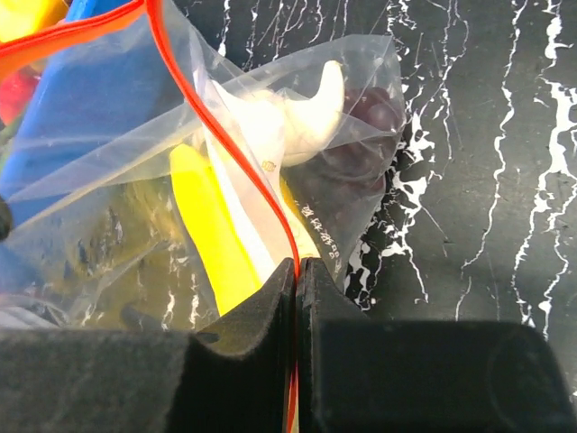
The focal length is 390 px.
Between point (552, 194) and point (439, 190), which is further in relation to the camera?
point (439, 190)

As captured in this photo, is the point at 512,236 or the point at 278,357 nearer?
the point at 278,357

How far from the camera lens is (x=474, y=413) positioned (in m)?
0.028

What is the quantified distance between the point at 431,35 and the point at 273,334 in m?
0.298

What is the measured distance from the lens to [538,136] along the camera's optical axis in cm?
25.8

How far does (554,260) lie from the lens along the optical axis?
24.9cm

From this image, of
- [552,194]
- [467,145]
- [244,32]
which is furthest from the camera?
[244,32]

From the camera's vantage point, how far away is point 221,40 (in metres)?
0.411

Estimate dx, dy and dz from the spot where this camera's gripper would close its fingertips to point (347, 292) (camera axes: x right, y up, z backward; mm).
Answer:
(46, -45, -175)

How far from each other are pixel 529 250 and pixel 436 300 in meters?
0.075

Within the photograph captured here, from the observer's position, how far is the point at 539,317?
251mm

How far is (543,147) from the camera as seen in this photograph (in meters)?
0.257

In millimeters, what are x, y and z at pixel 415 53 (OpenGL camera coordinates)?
(102, 131, -307)

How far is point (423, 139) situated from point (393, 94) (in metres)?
0.044

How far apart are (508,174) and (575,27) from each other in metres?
0.108

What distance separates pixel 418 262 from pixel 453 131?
4.07 inches

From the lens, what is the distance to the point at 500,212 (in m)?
0.268

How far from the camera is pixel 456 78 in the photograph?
0.289 meters

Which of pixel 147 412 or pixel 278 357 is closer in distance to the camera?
pixel 147 412

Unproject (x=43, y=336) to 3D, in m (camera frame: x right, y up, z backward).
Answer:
(-0.021, -0.010, -0.035)

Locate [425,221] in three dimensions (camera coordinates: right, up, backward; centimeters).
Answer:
(10.6, -0.4, -29.5)

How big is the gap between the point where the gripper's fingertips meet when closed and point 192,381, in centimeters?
10.9

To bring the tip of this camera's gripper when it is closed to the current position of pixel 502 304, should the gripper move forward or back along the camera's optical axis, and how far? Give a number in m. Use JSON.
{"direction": "forward", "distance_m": 0.115}

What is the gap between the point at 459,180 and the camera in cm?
28.4

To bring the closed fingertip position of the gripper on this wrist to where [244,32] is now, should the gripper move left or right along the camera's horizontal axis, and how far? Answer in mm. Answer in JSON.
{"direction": "left", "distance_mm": 47}

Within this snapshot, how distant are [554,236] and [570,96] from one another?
97 millimetres

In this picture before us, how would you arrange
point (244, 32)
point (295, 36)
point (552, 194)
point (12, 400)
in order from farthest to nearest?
point (244, 32) > point (295, 36) > point (552, 194) > point (12, 400)
